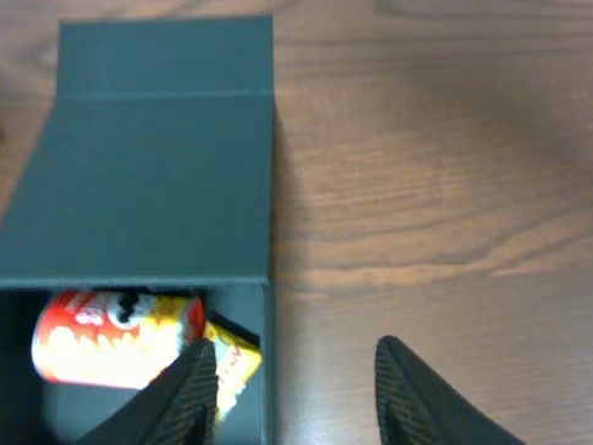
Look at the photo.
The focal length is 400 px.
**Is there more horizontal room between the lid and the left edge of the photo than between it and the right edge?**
no

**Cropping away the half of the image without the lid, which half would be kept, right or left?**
left

